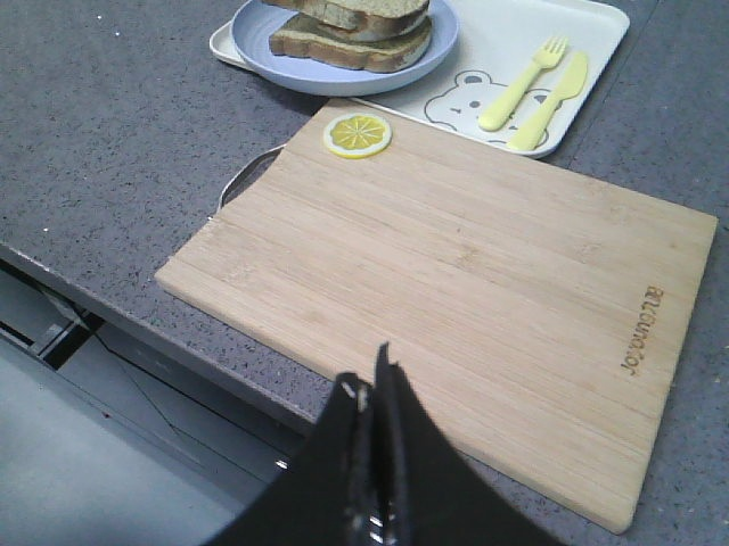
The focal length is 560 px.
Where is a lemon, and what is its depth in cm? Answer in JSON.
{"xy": [353, 135], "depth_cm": 47.4}
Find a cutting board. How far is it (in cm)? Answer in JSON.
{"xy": [527, 287], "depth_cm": 37.3}
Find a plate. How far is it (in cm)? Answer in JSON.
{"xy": [256, 19], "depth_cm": 58.2}
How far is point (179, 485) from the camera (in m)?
1.10
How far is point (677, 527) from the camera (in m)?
0.29
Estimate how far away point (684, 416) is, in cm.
33.1
